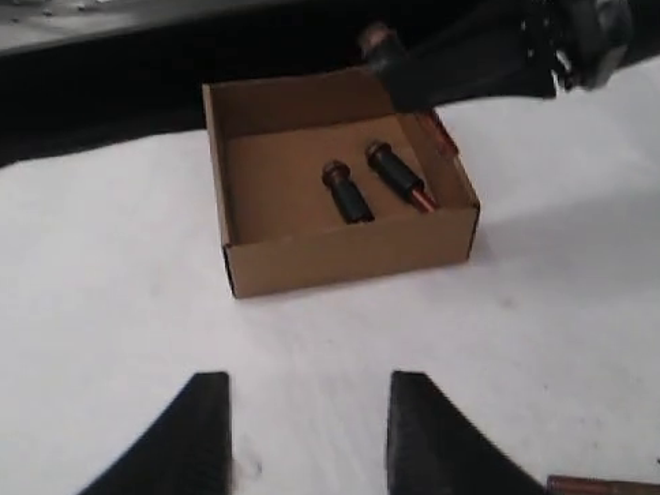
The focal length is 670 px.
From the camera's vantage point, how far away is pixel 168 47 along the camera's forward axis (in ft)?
1.723

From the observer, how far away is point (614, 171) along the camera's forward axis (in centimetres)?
47.9

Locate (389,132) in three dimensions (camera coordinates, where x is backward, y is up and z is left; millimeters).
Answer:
(-503, 86, -44)

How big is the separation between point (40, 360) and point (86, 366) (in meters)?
0.028

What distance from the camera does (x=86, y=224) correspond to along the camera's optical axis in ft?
1.477

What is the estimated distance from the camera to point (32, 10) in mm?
518

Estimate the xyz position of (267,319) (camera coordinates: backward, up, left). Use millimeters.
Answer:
(-401, -43, 37)

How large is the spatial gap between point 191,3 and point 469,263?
0.973ft

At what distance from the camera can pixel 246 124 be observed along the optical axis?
0.496 m

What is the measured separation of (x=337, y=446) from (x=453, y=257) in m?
0.140

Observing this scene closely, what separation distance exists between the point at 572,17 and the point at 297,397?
229mm

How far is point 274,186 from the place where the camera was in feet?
1.542

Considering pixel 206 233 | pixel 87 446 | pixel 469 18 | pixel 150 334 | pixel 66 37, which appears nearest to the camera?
pixel 469 18

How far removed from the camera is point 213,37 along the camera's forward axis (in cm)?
53.0

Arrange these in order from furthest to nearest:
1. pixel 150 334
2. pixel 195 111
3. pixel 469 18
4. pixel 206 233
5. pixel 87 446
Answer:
pixel 195 111 → pixel 206 233 → pixel 150 334 → pixel 87 446 → pixel 469 18

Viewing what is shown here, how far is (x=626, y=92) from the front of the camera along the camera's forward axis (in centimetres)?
53.5

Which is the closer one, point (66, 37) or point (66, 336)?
point (66, 336)

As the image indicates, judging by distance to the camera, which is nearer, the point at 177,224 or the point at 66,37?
the point at 177,224

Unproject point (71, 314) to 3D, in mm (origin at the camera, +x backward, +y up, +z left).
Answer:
(-405, -41, 157)

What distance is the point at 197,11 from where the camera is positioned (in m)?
0.517

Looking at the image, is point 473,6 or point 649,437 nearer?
point 649,437

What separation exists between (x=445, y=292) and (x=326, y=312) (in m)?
0.074

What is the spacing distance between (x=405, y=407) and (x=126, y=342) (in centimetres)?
31.9
